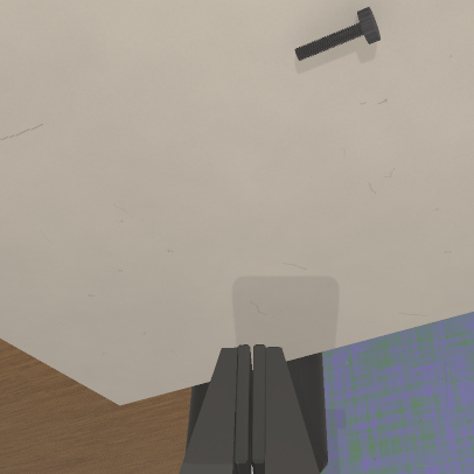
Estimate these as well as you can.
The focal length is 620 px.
How far does the hand need to go straight ahead to be even with the bolt in m? Tell me briefly.
0.089 m along the approach axis.
Give me the side offset to the bolt, measured from the fingertips. Answer in m. Tell me briefly.
Probably 0.024 m right.
Please estimate how far point (255, 222) lies ahead of the gripper tips along its pointing axis. Answer in m. Tell me briefly.
Approx. 0.093 m.
